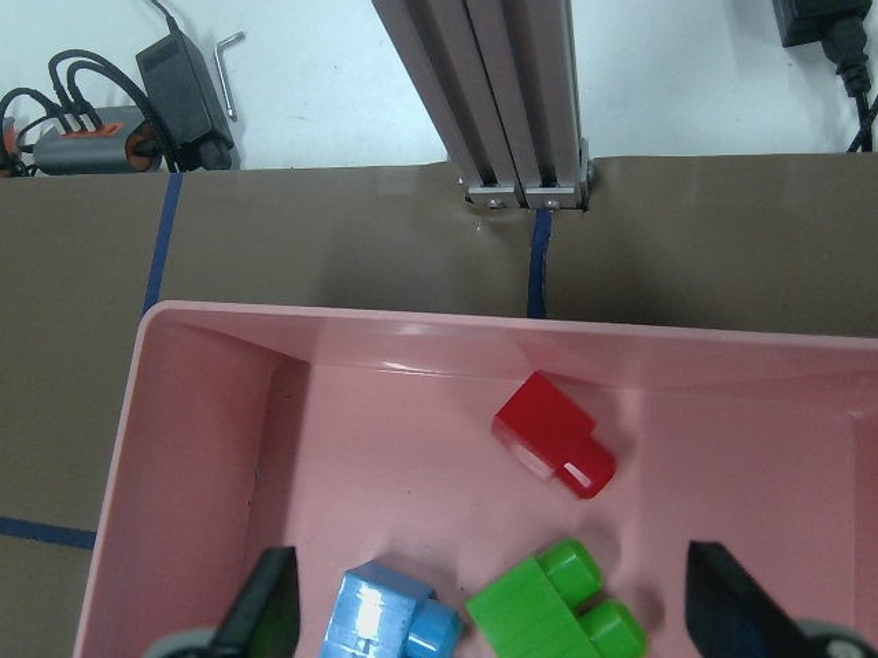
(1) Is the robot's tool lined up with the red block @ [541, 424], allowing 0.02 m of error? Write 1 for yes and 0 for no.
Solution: 0
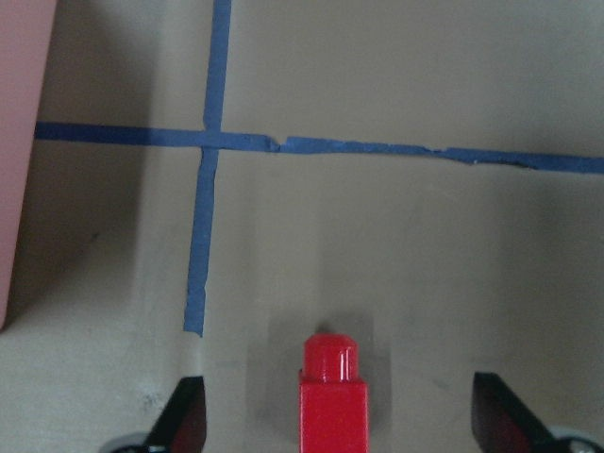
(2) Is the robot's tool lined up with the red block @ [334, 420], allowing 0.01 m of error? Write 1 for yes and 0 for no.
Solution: 0
